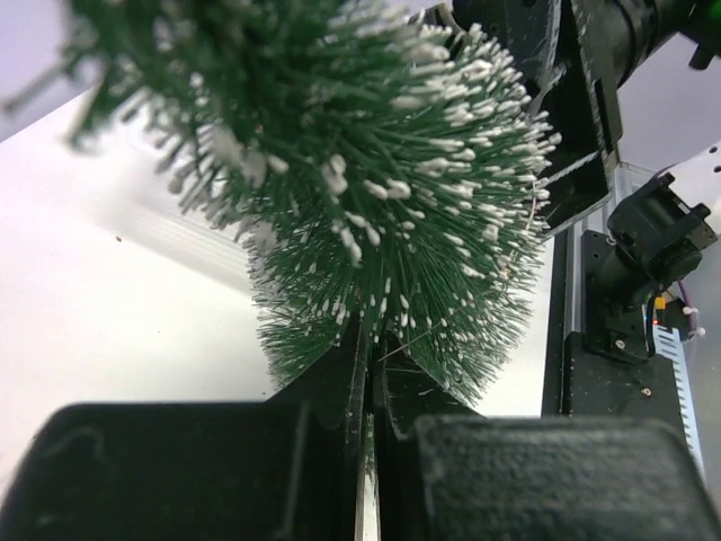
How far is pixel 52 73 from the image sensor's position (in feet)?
1.96

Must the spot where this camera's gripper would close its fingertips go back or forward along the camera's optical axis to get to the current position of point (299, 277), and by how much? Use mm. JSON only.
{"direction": "back", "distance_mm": 32}

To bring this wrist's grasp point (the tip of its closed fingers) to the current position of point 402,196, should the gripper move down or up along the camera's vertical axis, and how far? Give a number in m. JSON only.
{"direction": "up", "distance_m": 0.035}

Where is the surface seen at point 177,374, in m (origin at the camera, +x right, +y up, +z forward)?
(-0.170, -0.093, 0.394)

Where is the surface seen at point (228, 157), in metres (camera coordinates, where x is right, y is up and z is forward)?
(-0.026, 0.021, 0.081)

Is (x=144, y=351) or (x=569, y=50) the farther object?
(x=144, y=351)

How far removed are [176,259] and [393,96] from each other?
439 mm

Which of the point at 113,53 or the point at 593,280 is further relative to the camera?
the point at 593,280

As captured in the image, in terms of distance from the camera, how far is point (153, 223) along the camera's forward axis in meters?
0.50

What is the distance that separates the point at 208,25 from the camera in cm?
6.9

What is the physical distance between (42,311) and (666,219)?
0.60 m

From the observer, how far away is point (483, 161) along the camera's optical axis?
4.33 inches

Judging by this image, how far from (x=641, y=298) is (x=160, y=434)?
1.850 ft

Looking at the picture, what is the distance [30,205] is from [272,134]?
0.55 metres

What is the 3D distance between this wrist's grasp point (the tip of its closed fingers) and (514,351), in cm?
35.5

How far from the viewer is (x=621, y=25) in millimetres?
194

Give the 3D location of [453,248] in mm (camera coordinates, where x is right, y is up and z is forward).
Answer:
(22, 6, 111)

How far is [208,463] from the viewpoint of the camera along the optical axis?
31 mm

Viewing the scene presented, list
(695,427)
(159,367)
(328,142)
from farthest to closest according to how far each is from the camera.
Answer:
(695,427) > (159,367) > (328,142)

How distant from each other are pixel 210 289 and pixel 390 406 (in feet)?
1.37

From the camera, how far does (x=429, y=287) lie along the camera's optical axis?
0.378ft

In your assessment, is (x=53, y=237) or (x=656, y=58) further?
(x=656, y=58)

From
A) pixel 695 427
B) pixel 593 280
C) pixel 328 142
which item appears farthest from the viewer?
pixel 593 280

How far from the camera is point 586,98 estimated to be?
0.17 meters

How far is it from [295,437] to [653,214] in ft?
1.59

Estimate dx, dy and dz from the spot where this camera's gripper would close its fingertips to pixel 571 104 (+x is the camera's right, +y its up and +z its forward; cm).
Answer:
(8.2, 8.6, 2.6)

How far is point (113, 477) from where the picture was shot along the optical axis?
0.03 meters
